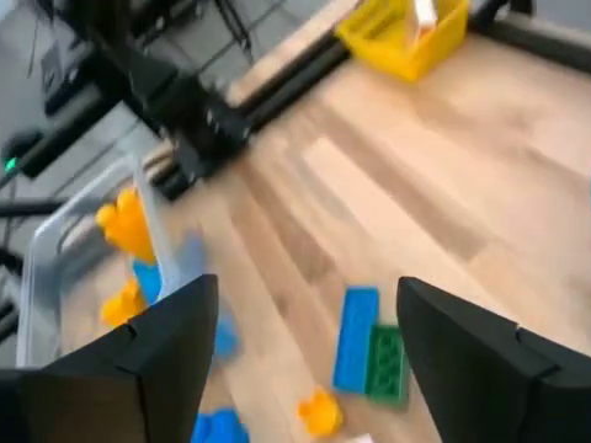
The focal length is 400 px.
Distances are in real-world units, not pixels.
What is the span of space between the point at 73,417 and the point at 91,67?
101.6cm

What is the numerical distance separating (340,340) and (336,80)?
0.403m

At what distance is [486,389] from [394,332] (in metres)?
0.296

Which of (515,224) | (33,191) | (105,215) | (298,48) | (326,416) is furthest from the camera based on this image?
(33,191)

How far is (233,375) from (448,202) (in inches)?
11.43

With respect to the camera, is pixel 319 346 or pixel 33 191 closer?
pixel 319 346

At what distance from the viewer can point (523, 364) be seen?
6.3 centimetres

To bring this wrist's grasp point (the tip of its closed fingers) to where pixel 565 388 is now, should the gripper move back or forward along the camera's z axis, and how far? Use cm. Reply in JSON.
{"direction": "back", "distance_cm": 5.4}

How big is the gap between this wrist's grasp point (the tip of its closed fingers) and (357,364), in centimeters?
27.9

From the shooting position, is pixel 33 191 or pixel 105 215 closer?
pixel 105 215

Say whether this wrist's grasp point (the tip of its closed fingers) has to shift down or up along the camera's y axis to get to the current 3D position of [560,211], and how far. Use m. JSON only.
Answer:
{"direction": "up", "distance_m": 0.028}

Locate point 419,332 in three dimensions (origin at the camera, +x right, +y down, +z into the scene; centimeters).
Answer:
(2.8, 2.6, 9.4)

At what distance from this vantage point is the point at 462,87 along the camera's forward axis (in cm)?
49.2

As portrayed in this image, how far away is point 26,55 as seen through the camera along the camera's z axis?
4023 millimetres

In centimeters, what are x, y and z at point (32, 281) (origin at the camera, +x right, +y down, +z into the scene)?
(-30.2, 6.9, 43.9)

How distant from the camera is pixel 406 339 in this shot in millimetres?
101

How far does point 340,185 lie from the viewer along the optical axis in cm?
50.0

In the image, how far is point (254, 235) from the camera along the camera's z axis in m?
0.522

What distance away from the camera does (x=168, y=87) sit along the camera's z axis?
0.537 meters

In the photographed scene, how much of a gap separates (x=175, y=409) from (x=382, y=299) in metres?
0.343

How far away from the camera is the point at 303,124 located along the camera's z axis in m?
0.596

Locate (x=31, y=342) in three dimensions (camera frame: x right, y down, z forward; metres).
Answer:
(-0.267, 0.123, 0.386)

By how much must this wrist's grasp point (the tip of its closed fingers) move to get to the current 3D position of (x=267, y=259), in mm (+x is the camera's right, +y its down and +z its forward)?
(-38, 27, 381)

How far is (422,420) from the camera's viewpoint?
1.071ft

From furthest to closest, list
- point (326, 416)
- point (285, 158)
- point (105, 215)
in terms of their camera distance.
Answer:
point (285, 158) → point (105, 215) → point (326, 416)

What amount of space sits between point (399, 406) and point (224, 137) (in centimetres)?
44.8

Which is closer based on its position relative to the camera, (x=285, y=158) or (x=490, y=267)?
(x=490, y=267)
